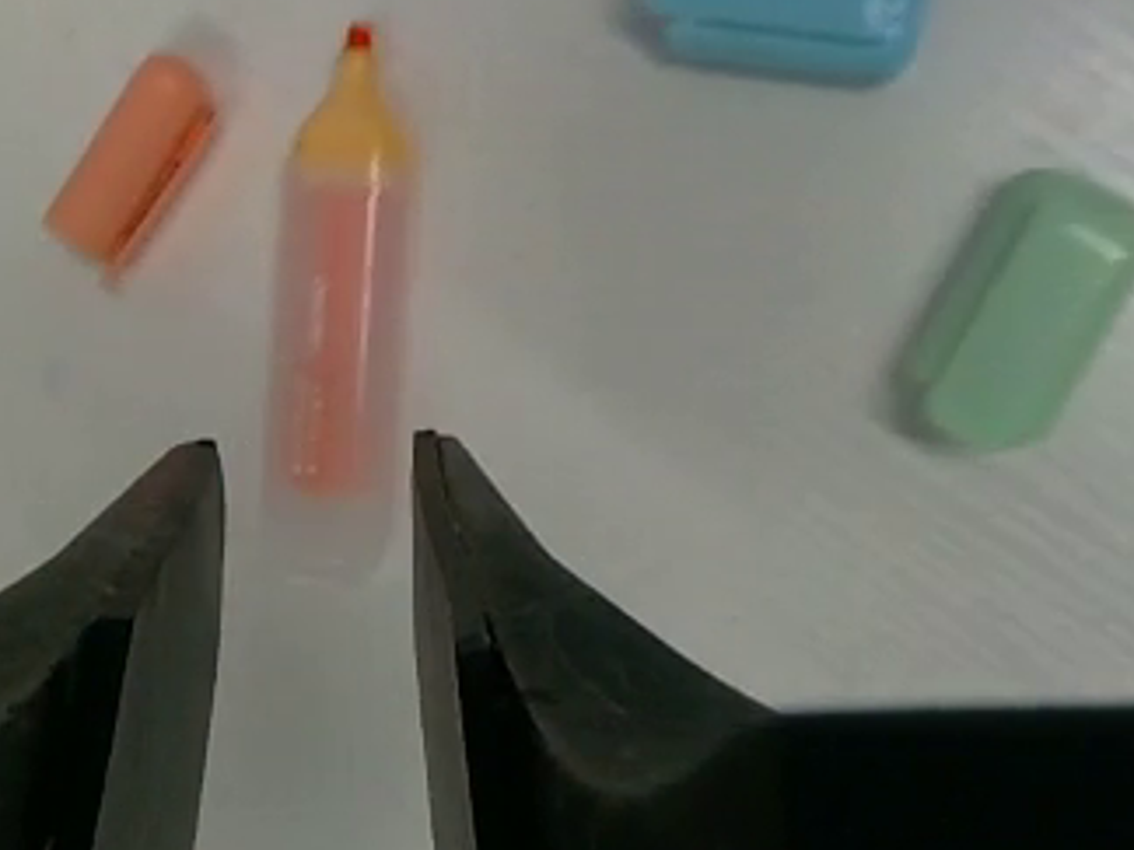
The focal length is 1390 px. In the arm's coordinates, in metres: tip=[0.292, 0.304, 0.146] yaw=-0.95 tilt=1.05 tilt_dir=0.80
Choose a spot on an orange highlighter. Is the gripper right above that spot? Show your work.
Orange highlighter: at (341, 285)
Going straight down, the gripper lands at: (520, 478)
Gap right in the image ≈ -0.029 m
Gap up in the image ≈ 0.035 m
Image right, in the arm's axes = (cos(yaw), sin(yaw)) = (cos(-0.95), sin(-0.95)) = (0.582, -0.813)
Image up, in the arm's axes = (-sin(yaw), cos(yaw)) = (0.813, 0.582)
Move = gap right × image right + gap up × image up = -0.029 × (0.582, -0.813) + 0.035 × (0.813, 0.582) = (0.012, 0.044) m
Target = tip + move = (0.292, 0.304) + (0.012, 0.044) = (0.304, 0.348) m
Length of the move = √(0.012² + 0.044²) = 0.046 m
Lined up (within 0.02 m)? 0.046 ≥ 0.02, so no
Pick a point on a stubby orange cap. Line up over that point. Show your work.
Stubby orange cap: at (138, 159)
Going straight down, the gripper lands at: (520, 478)
Gap right in the image ≈ -0.065 m
Gap up in the image ≈ 0.060 m
Image right, in the arm's axes = (cos(yaw), sin(yaw)) = (cos(-0.95), sin(-0.95)) = (0.582, -0.813)
Image up, in the arm's axes = (-sin(yaw), cos(yaw)) = (0.813, 0.582)
Move = gap right × image right + gap up × image up = -0.065 × (0.582, -0.813) + 0.060 × (0.813, 0.582) = (0.011, 0.088) m
Target = tip + move = (0.292, 0.304) + (0.011, 0.088) = (0.303, 0.392) m
Length of the move = √(0.011² + 0.088²) = 0.089 m
Lined up to begin with (within 0.02 m)? 0.089 ≥ 0.02, so no
